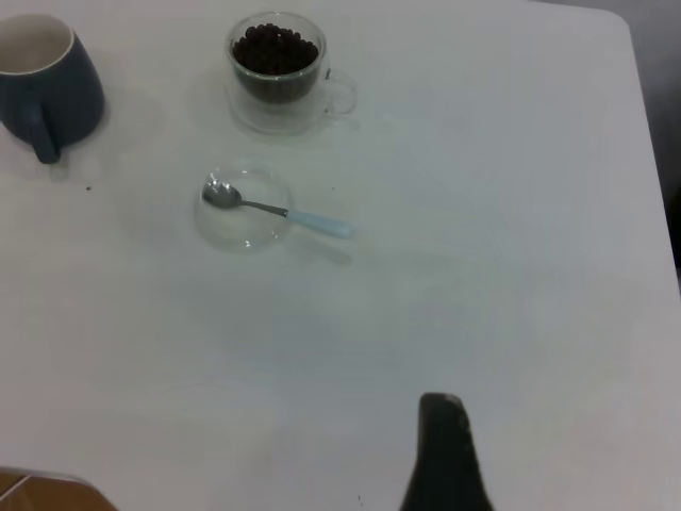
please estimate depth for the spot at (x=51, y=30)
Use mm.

556 millimeters

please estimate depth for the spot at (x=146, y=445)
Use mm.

456 millimeters

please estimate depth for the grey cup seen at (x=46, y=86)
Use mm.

526 millimeters

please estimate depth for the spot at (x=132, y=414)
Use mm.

467 millimeters

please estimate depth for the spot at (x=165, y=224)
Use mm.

553 millimeters

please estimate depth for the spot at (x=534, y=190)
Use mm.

588 millimeters

